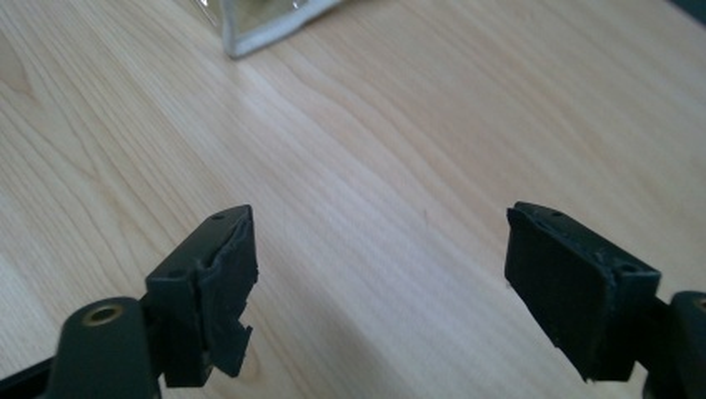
[request] I wonder if the surface at (17, 285) is further away from the camera than the surface at (515, 318). Yes or no?
[reply] no
[request] what's the real distance the surface at (70, 148) to the surface at (515, 318)
[centimetres] Just the number.
[reply] 21
[request] What is the direct line distance between the surface at (39, 250) and the surface at (183, 78) (centimetres)? Just the number.
[reply] 10
[request] How far is the surface at (183, 78) from where the picture was taken (centimetres)? Just the number.
[reply] 18
[request] How far into the scene is the surface at (298, 275), counting from the camera (centimetres)? Just the number.
[reply] 15
